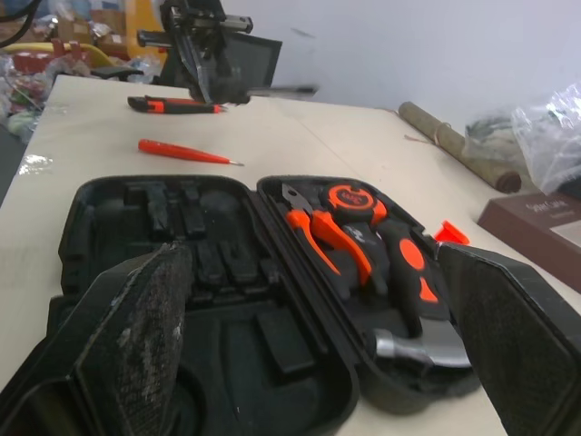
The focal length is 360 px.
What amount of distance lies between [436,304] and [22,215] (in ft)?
1.062

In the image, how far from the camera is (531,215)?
411 millimetres

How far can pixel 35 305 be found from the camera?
0.218 meters

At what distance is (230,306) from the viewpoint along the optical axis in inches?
9.03

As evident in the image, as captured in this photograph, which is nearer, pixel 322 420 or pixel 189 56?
pixel 322 420

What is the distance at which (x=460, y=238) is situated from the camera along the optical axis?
1.038 feet

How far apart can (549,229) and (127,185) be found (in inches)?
17.21

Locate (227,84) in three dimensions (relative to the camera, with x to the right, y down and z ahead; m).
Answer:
(-0.061, -0.128, 0.343)

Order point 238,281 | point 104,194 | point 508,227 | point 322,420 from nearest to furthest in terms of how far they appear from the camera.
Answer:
point 322,420, point 238,281, point 104,194, point 508,227

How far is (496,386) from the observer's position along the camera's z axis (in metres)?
0.072

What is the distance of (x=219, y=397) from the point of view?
17.8cm

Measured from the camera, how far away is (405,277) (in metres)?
0.264

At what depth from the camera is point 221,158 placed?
441 mm

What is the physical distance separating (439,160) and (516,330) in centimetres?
61.9

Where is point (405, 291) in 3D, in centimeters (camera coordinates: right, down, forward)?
(8.2, 5.3, 25.5)

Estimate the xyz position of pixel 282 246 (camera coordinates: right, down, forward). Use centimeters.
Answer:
(-0.6, 2.2, 27.2)

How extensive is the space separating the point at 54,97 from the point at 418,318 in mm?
561

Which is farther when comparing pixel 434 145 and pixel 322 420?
pixel 434 145

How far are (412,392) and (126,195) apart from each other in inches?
10.41

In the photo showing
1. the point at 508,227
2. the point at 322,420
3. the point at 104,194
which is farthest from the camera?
the point at 508,227

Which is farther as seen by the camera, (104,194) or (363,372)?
(104,194)

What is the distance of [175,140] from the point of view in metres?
0.474

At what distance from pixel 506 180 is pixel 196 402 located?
559 millimetres
